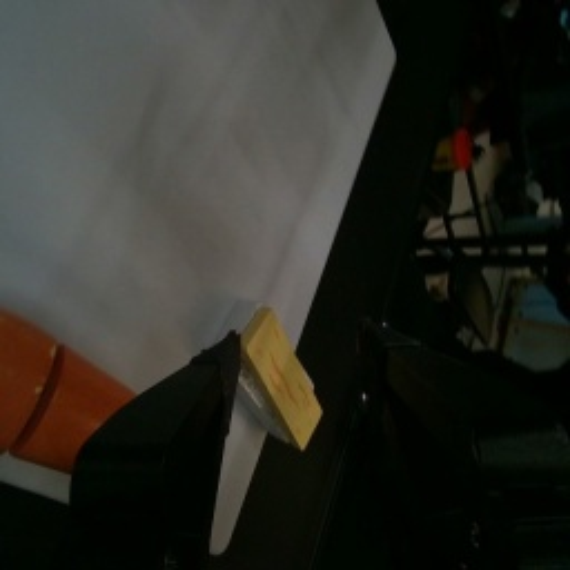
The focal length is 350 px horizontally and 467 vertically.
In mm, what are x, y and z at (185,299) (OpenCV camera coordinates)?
(-65, 6, 225)

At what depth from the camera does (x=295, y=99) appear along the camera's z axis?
0.28 m

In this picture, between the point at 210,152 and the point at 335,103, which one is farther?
the point at 335,103

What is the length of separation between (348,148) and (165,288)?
7.87 inches

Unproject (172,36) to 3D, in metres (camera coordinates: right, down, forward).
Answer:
(-0.069, -0.115, 0.212)

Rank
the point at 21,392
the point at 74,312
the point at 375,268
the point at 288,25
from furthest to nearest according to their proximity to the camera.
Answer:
the point at 375,268, the point at 288,25, the point at 74,312, the point at 21,392

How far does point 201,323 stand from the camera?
233 millimetres

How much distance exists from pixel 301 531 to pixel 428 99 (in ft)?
1.30

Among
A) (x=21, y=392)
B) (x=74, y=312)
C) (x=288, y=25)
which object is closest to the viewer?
(x=21, y=392)

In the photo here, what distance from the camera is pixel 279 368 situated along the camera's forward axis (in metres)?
0.23

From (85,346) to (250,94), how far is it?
16.6 cm

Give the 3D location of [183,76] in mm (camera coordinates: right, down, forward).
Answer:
(-64, -99, 218)

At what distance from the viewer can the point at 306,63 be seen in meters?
0.29

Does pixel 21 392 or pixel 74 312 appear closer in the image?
pixel 21 392

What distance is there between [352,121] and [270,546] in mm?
294

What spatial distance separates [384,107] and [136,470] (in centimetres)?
36.7

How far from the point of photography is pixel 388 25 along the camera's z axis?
0.37 meters

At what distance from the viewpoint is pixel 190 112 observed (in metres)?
0.22

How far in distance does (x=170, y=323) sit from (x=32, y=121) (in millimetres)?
106

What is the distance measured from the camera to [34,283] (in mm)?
171

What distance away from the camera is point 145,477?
70mm

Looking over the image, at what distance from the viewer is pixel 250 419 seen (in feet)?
0.88
